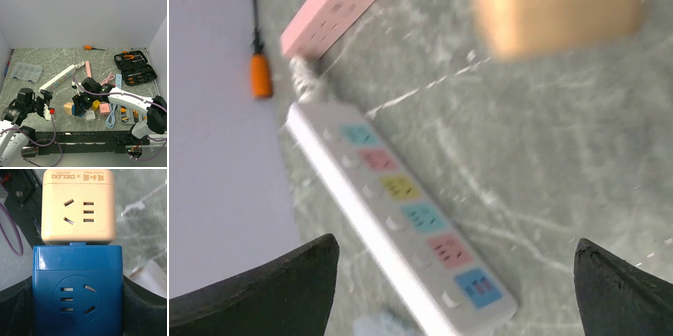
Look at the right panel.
You're trying to reach the long white strip at (400, 225). Move left or right? -> left
Looking down the gripper's axis, how far ahead of the tips is the long white strip at (400, 225)? A rough figure will do. -> roughly 0.12 m
